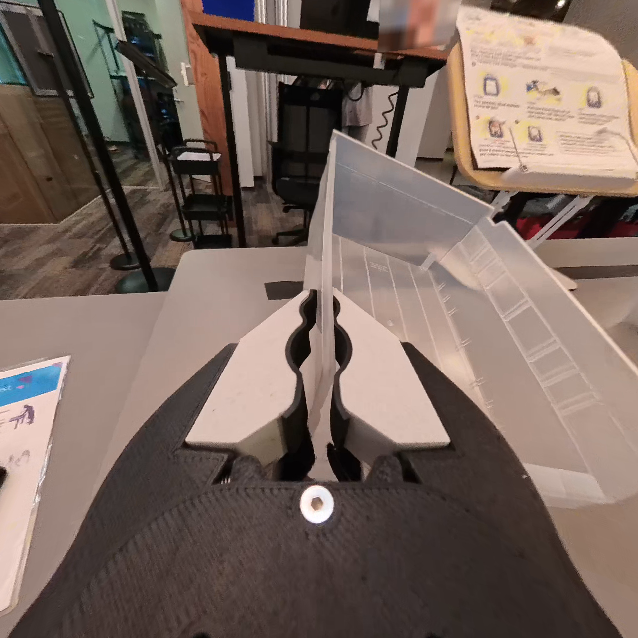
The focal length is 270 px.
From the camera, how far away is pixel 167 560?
43 mm

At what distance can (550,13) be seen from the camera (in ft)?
16.295

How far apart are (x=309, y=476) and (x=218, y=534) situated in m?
0.165

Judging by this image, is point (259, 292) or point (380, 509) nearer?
point (380, 509)

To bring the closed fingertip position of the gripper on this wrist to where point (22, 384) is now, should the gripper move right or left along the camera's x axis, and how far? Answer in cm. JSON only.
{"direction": "left", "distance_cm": 38.6}

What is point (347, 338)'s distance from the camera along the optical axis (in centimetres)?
9.7

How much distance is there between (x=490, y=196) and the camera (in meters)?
4.262

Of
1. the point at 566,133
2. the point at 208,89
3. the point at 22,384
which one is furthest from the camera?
the point at 208,89

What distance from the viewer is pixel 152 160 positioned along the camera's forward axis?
10.625 feet

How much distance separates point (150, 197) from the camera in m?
3.118

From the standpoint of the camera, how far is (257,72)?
333.3 centimetres

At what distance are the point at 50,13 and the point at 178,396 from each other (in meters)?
1.635

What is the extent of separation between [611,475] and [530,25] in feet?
2.071

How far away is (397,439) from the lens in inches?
2.52

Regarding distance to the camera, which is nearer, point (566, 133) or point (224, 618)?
point (224, 618)

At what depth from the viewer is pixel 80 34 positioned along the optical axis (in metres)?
3.247

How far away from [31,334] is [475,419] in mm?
599

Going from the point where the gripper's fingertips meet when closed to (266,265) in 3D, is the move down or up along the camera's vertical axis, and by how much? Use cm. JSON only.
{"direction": "up", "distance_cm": 7.9}

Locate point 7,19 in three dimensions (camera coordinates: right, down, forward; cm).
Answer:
(-134.3, -129.3, 115.6)

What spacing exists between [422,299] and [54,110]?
381.2cm

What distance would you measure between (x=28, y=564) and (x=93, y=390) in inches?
6.95

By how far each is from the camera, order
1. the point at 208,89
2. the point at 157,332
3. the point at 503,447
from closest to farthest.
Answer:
the point at 503,447 → the point at 157,332 → the point at 208,89

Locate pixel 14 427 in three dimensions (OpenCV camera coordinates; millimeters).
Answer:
(-346, 123, 304)

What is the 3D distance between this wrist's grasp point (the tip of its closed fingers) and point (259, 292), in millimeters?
270

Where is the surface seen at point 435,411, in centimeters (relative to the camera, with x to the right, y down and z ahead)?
(3.1, 2.4, 7.1)

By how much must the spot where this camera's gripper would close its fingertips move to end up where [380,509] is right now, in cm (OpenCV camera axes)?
(1.1, 5.0, -10.3)

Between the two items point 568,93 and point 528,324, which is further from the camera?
point 568,93
